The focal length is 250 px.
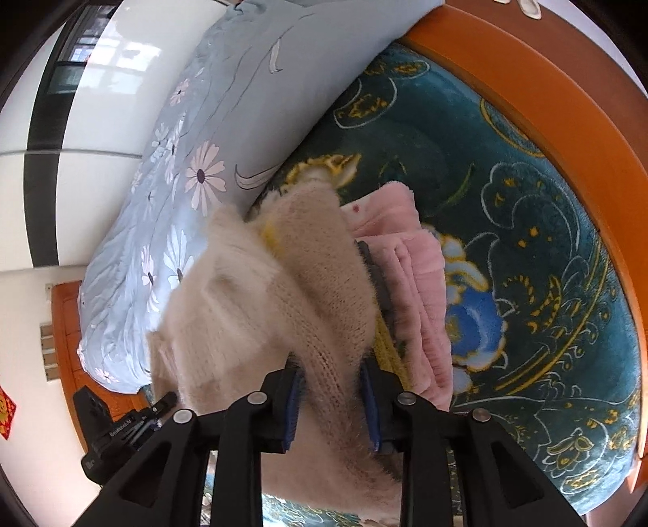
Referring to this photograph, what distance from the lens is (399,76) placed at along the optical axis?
22.5 cm

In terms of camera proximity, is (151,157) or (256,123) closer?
(256,123)

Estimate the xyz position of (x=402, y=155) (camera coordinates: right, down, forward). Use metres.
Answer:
(0.084, -0.138, 0.239)

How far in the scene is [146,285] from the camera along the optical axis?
66.9 cm

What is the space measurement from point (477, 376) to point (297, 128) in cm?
37.3

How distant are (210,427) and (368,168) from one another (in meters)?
0.282

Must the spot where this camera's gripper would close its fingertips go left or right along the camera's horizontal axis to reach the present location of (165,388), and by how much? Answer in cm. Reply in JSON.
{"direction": "left", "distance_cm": 21.0}

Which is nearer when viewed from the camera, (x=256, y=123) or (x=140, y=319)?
(x=256, y=123)

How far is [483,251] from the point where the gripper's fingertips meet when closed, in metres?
0.177

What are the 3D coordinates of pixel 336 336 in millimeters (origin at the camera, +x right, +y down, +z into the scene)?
(4, 26, 112)

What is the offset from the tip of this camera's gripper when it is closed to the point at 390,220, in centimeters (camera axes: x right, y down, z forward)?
(5.8, -9.2, 9.1)

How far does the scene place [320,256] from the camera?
119 millimetres

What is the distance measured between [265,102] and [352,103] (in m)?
0.124

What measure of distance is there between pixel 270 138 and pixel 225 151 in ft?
0.323

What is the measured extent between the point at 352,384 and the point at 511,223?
8.13 inches

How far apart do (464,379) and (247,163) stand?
0.389 metres

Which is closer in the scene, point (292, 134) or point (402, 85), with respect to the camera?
point (402, 85)

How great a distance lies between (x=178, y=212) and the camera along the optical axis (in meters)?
0.452

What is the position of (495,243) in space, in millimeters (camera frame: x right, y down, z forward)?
(160, -35, 193)

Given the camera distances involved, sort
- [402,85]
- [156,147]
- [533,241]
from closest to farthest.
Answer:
[533,241] → [402,85] → [156,147]

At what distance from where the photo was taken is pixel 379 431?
0.218 feet

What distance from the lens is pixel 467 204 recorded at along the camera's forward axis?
0.206 meters

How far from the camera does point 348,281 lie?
0.384ft

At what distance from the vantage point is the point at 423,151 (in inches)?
8.87

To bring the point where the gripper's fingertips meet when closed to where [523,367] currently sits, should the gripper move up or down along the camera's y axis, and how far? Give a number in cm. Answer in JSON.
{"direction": "down", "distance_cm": 5.1}

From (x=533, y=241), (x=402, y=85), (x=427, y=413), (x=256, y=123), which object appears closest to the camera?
(x=427, y=413)

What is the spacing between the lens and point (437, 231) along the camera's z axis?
22.6cm
